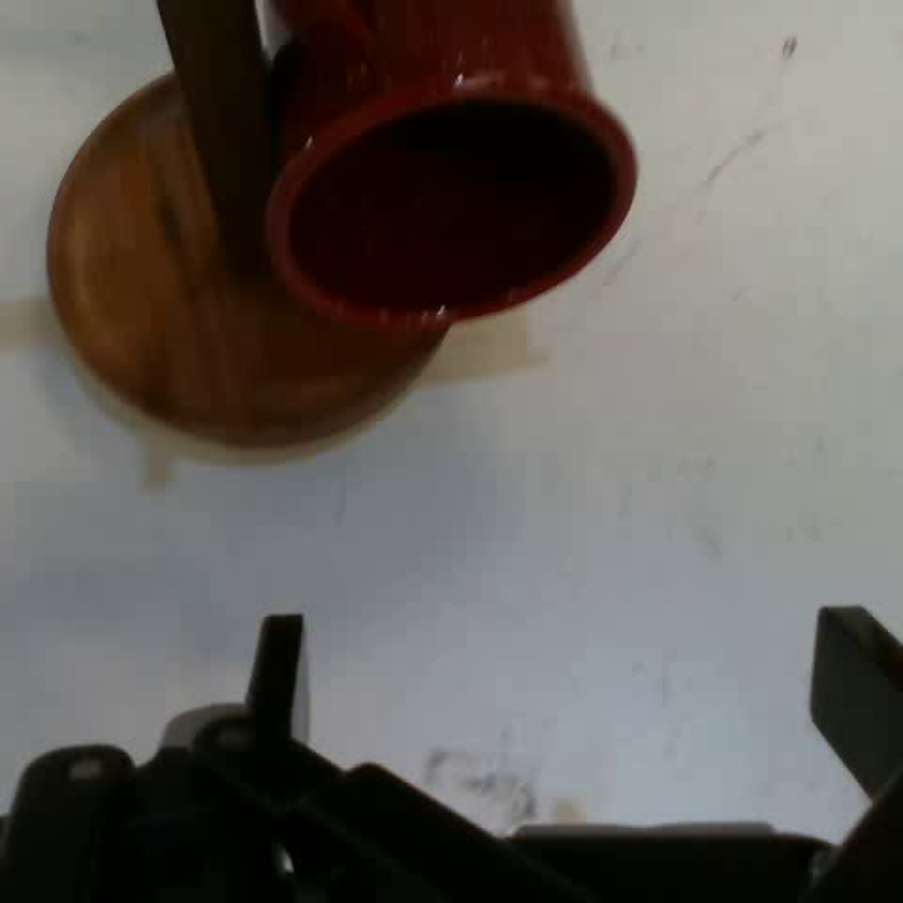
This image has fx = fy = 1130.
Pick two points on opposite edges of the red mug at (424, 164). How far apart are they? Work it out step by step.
Actual size ~ 9.0 cm
Opposite edges: (283, 164), (634, 164)
Size in pixels = 634 - 283 = 351 px
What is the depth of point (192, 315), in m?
0.387
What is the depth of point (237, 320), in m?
0.385
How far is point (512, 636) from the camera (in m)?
0.351
